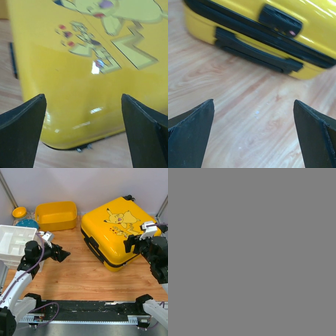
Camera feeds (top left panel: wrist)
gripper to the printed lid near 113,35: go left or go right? Right.
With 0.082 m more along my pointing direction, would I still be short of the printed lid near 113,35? Yes.
